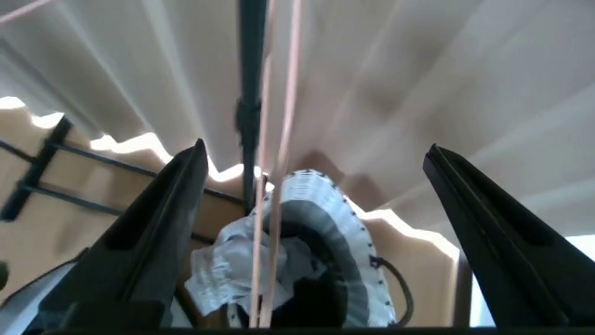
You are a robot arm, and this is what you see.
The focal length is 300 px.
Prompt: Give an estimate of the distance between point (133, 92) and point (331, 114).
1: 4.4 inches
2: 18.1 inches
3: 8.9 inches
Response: 2

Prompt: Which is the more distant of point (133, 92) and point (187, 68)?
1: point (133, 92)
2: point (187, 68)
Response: 1

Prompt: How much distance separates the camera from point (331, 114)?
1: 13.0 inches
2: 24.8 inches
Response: 2

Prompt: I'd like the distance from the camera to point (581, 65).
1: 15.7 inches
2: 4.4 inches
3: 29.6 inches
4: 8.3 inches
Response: 1

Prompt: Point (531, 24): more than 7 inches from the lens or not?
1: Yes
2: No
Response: 1

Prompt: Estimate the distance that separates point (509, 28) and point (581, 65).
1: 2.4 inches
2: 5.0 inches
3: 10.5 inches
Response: 2

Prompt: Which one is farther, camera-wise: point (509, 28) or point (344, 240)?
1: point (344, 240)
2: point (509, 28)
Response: 1

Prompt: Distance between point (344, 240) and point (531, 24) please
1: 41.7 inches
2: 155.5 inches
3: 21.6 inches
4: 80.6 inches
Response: 3

